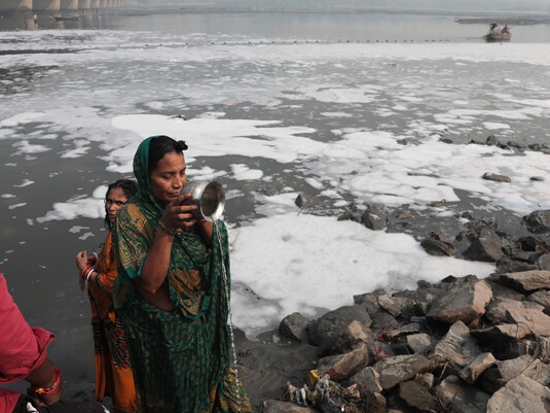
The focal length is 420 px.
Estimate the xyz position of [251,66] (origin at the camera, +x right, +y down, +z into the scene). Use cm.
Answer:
(-103, -615, 1872)

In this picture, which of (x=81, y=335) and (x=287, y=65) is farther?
(x=287, y=65)

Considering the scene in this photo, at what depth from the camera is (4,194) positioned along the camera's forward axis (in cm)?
614

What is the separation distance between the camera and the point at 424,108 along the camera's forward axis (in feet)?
37.8

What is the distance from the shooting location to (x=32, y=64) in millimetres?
17927

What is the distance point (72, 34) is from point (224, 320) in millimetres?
38551

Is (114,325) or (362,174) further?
(362,174)

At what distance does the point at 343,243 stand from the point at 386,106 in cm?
772

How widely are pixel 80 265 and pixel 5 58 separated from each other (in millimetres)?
21248

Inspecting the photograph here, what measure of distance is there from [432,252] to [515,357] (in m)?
2.25

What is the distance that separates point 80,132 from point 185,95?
4.36 m

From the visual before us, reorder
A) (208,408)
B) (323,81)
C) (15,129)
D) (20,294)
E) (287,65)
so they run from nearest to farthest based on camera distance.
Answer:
(208,408)
(20,294)
(15,129)
(323,81)
(287,65)

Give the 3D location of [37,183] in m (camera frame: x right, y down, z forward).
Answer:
(-3.60, -0.34, 6.53)

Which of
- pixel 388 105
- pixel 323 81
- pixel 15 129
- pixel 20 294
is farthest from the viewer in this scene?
pixel 323 81

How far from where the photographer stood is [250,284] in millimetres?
4277

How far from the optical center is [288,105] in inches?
458

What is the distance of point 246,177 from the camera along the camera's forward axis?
22.6 ft

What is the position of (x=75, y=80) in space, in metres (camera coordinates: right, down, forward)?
(-6.79, -4.28, 14.65)

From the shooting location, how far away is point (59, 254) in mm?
4768

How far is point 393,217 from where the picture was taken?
18.5ft

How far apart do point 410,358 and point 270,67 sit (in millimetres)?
17234

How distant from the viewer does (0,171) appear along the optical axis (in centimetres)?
692

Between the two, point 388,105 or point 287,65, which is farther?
point 287,65
